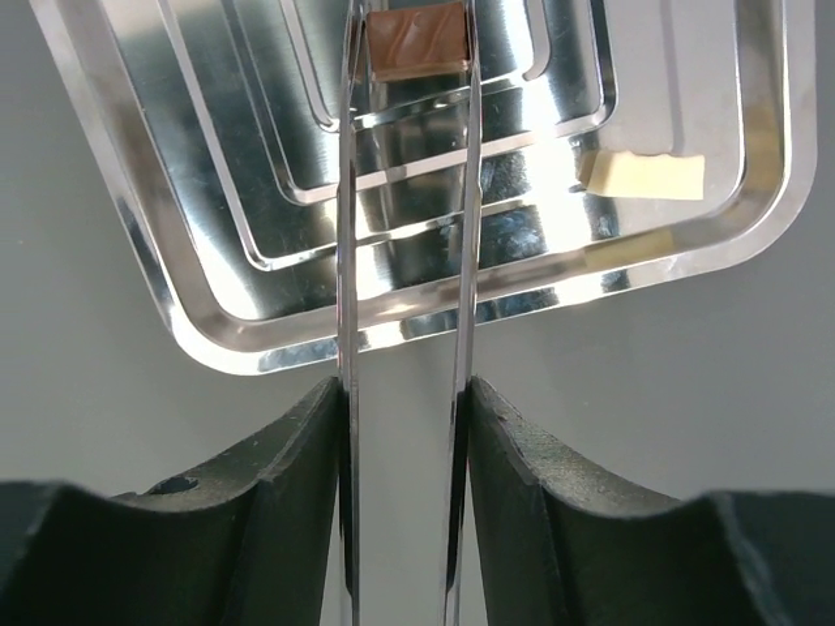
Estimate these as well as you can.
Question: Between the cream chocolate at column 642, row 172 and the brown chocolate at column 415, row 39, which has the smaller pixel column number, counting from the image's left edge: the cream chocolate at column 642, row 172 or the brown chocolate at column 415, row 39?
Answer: The brown chocolate

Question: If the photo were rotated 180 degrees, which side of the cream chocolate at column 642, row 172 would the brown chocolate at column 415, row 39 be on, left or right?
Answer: Right

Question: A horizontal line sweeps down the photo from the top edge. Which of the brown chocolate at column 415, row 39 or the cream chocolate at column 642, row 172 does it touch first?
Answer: The brown chocolate

